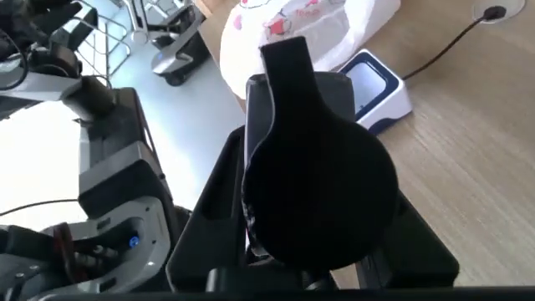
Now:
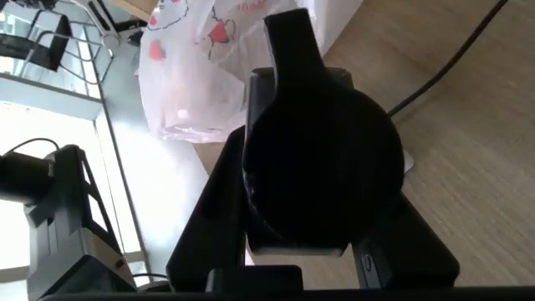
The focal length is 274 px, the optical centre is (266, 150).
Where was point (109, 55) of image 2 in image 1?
[126, 53]
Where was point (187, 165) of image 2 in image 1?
[182, 163]
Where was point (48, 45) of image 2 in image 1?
[70, 30]
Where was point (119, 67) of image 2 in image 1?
[134, 65]
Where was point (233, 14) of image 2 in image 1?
[292, 16]
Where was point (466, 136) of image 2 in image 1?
[445, 95]
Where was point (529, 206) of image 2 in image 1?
[476, 131]
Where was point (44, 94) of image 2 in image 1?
hidden
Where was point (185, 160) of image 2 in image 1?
[180, 158]
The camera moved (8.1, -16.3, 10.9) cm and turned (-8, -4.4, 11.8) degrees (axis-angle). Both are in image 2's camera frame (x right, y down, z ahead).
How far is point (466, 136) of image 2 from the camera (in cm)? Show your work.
Match in image 1: (445, 95)
Lens distortion: small
Corrected for the turn = (445, 95) rotated by (8, 4.4, -11.8) degrees = (466, 7)
Shift in y = 7 - 136 = -129 px
Pixels from centre = 7 - 150 = -143 px
Depth = (focal length × move down - pixels from centre × move ahead) / shift = (274 × (-16.3) - (-143) × 10.9) / (-129) = (-4466.2 - (-1558.7)) / (-129) = -2907.5 / (-129) = 22.5 cm
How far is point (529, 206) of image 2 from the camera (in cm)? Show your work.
Match in image 1: (476, 131)
Lens distortion: small
Corrected for the turn = (476, 131) rotated by (8, 4.4, -11.8) degrees = (506, 40)
Shift in y = 40 - 206 = -166 px
Pixels from centre = 40 - 150 = -110 px
Depth = (focal length × move down - pixels from centre × move ahead) / shift = (274 × (-16.3) - (-110) × 10.9) / (-166) = (-4466.2 - (-1199)) / (-166) = -3267.2 / (-166) = 19.7 cm
